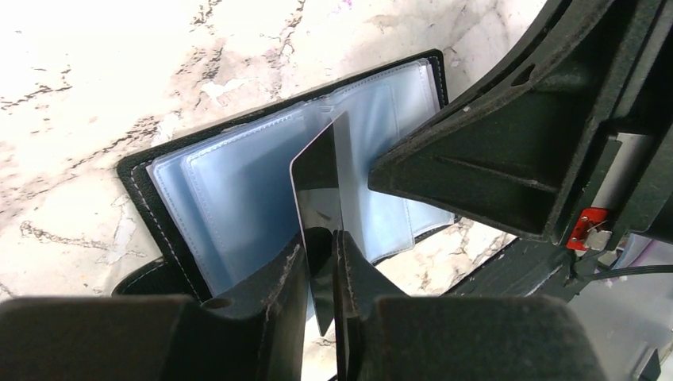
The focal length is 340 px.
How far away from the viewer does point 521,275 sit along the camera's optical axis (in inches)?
11.76

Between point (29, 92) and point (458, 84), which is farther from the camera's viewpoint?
point (458, 84)

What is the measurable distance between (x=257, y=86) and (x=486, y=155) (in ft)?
0.32

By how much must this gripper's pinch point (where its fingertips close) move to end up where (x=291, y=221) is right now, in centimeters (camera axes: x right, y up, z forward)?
(-1.5, 0.6, 1.1)

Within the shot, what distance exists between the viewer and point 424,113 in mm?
184

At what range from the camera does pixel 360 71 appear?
0.533 feet

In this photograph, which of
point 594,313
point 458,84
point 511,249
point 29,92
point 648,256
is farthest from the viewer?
point 648,256

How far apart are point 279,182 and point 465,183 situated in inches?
3.19

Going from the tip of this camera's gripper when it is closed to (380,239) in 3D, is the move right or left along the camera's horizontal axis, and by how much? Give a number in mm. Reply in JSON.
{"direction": "right", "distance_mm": 30}

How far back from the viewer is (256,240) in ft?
0.50

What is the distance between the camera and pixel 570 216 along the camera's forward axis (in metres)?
0.12

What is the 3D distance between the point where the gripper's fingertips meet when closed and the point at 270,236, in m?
0.03

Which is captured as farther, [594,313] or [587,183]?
[594,313]

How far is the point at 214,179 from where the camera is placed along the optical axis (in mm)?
138

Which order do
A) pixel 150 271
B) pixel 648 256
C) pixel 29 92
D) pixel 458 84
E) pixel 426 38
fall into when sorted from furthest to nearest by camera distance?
pixel 648 256 → pixel 458 84 → pixel 426 38 → pixel 150 271 → pixel 29 92

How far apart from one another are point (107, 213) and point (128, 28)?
0.210 feet

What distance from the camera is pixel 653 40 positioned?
95 mm

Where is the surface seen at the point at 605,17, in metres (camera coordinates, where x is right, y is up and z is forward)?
(0.078, 0.052, 0.101)

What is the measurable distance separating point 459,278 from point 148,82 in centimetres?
22.7

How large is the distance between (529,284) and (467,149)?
0.752 feet

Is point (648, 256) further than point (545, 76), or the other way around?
point (648, 256)

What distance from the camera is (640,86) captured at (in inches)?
4.05

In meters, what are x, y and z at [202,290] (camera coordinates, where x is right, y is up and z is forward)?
(-0.059, -0.041, 0.147)

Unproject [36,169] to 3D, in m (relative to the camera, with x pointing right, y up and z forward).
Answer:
(-0.098, 0.008, 0.110)

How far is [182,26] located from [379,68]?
0.09m

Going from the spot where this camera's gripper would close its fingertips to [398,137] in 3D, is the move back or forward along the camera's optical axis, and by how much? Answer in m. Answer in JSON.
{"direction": "forward", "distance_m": 0.030}

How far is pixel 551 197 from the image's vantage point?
0.426 feet
